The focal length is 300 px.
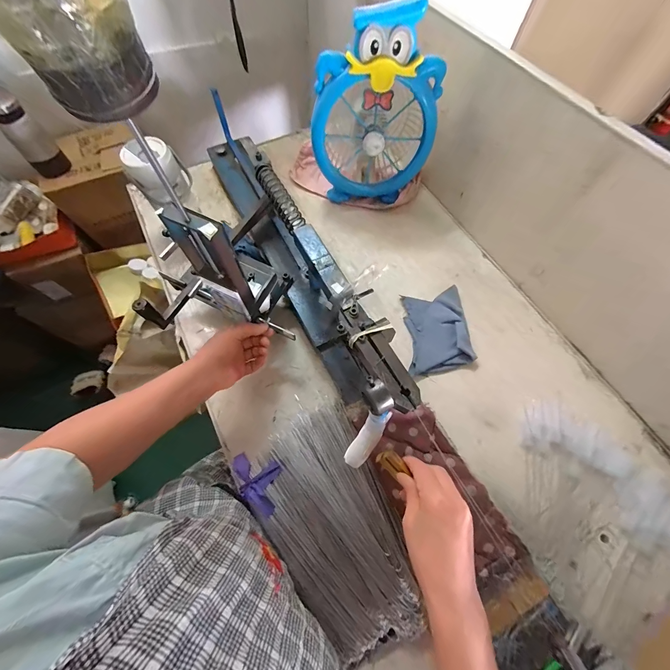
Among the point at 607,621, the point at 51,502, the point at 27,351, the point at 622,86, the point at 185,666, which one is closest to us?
the point at 185,666

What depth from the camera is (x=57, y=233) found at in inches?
33.09

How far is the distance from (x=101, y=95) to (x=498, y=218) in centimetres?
59.7

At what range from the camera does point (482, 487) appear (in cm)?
37.6

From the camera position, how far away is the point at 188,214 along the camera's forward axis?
28.7 centimetres

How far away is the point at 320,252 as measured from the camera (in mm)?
408

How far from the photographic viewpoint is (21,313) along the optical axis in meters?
1.096

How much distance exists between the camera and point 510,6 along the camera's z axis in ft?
3.495

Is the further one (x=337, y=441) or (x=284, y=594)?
(x=337, y=441)

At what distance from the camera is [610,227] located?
1.399 ft

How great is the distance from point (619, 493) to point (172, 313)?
28.12 inches

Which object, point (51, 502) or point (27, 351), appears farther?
point (27, 351)

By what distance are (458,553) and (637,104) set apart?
2828mm

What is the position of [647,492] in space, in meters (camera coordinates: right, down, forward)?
(0.448, 0.226, 0.425)

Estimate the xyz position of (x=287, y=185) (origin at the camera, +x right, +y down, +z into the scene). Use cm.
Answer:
(-10.7, -33.6, 66.5)

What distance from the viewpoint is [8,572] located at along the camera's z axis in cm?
17.1

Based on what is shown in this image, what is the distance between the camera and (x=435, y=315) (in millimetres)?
538

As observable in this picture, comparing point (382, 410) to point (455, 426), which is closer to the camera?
point (382, 410)

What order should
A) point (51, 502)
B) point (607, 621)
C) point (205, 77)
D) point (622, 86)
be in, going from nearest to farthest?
point (51, 502) < point (607, 621) < point (205, 77) < point (622, 86)

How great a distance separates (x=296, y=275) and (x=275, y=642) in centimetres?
45.6

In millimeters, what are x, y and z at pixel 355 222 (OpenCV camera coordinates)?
(46, -246, 646)

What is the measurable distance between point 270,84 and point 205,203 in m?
0.666

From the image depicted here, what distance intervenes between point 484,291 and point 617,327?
20.7cm
